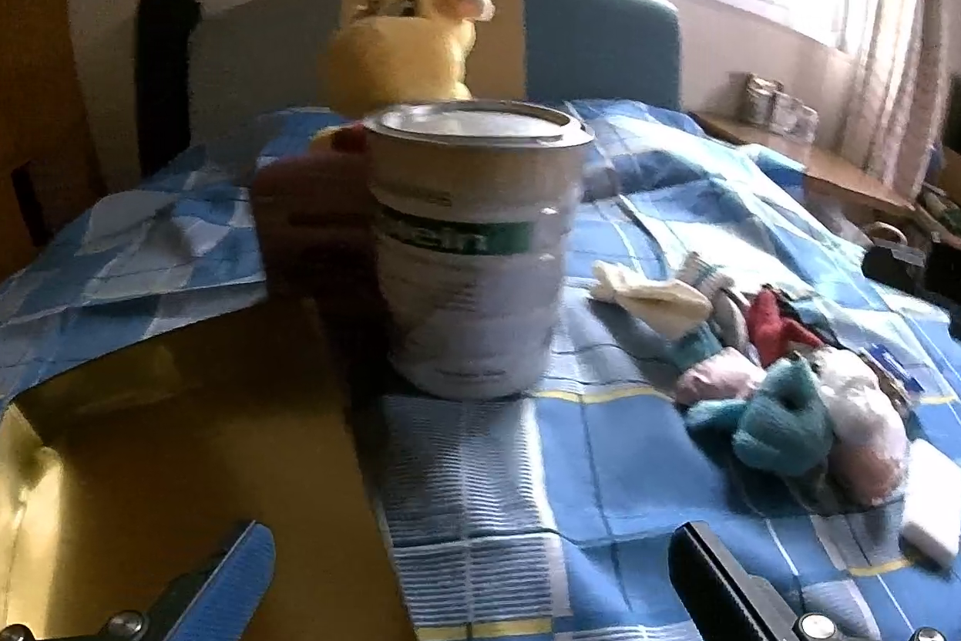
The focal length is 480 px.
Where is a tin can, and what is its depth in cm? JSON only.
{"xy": [476, 187], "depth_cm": 21.1}
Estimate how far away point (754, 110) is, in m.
1.074
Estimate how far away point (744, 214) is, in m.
0.518
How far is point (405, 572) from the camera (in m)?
0.212
